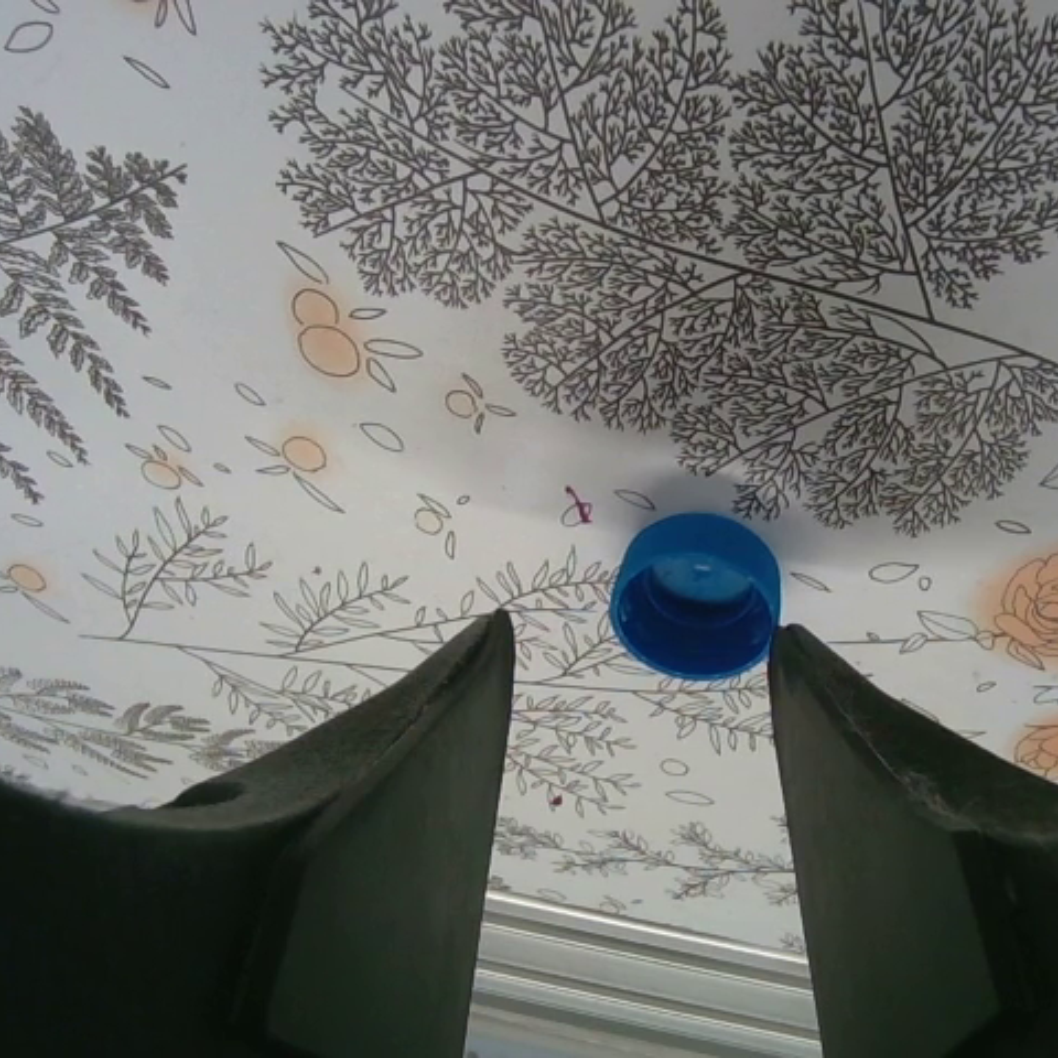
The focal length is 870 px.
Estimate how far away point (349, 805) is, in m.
0.070
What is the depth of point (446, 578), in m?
0.178
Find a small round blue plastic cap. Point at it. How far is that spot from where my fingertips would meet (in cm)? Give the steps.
Where the fingertips would meet: at (639, 637), depth ≈ 14.9 cm
Small round blue plastic cap: at (697, 600), depth ≈ 16.8 cm
Forward = object depth − fingertip depth = 16.8 − 14.9 = 1.9 cm
Right of the fingertips ≈ 1.1 cm
Down from the fingertips ≈ -0.5 cm
Distance = √(forward² + right² + down²) = √(1.9² + 1.1² + (-0.5)²) = 2.3 cm
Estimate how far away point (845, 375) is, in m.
0.139
